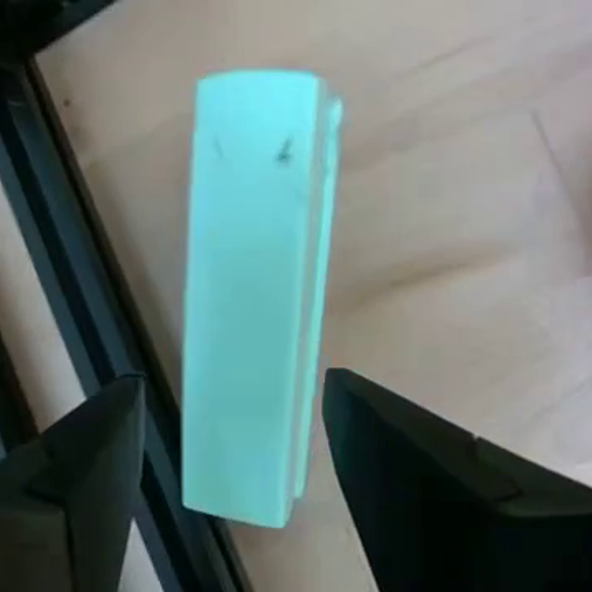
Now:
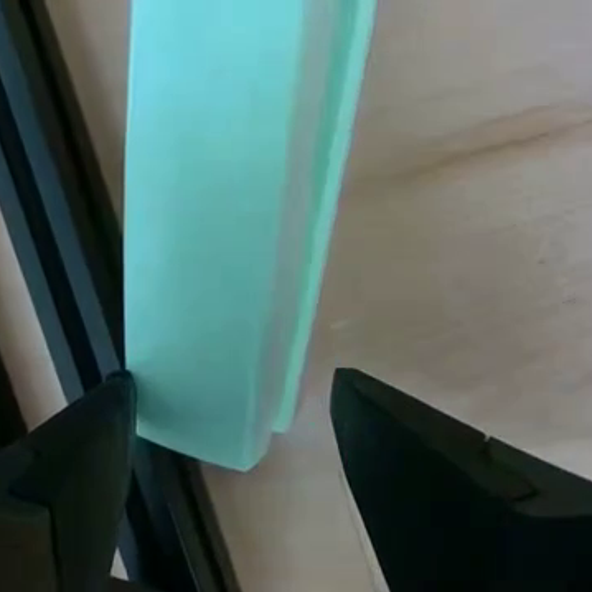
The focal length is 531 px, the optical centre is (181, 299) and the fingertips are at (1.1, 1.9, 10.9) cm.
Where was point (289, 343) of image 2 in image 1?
[302, 401]
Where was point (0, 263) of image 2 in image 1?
[51, 359]
